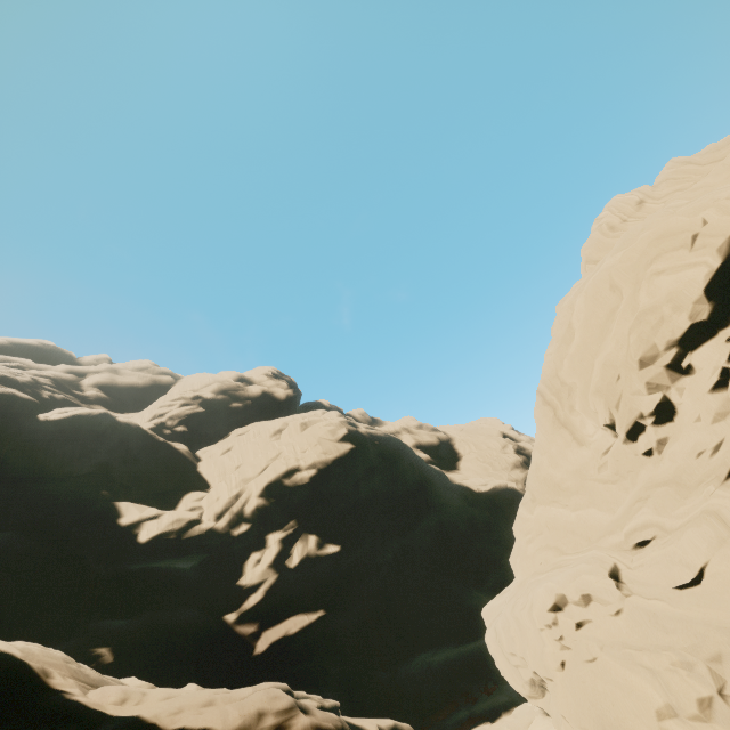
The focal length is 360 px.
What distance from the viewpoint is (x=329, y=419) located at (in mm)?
57031

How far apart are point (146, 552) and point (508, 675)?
34.6 metres

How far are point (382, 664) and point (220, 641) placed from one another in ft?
53.1

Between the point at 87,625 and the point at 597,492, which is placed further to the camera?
the point at 87,625

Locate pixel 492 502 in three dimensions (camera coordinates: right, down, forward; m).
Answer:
(22.76, 24.59, 65.31)

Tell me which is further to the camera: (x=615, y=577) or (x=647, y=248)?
(x=647, y=248)

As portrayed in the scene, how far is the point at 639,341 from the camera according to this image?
18.0 meters

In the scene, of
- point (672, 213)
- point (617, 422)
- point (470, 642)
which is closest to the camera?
point (617, 422)

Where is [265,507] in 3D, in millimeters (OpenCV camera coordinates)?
(-11732, 16693, 42906)

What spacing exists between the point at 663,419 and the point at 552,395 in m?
6.81

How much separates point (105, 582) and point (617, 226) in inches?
2274

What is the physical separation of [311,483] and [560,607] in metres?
32.1

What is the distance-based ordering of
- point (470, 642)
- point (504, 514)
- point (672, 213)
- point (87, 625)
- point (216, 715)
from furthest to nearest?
point (504, 514)
point (470, 642)
point (87, 625)
point (672, 213)
point (216, 715)

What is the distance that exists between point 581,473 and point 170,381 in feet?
259

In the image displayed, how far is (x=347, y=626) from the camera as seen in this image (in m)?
39.0

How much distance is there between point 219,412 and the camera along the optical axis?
64.6m

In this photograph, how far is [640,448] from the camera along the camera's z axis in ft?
60.7

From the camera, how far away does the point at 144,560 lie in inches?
1470

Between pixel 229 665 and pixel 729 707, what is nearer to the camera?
pixel 729 707

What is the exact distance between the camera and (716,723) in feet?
39.4

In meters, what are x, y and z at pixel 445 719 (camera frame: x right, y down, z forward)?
(7.76, 34.17, 35.22)

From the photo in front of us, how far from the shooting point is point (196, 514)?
43.0 meters

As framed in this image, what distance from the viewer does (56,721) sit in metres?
7.01
